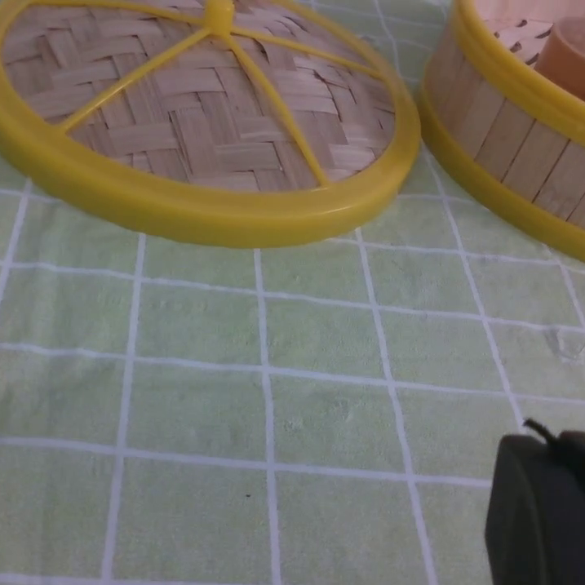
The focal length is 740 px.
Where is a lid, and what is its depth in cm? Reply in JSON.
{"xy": [237, 104], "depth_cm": 32.4}
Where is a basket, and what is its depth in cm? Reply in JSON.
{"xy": [208, 117], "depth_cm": 31.6}
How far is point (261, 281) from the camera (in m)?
0.293
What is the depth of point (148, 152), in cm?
30.0
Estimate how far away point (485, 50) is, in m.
0.343
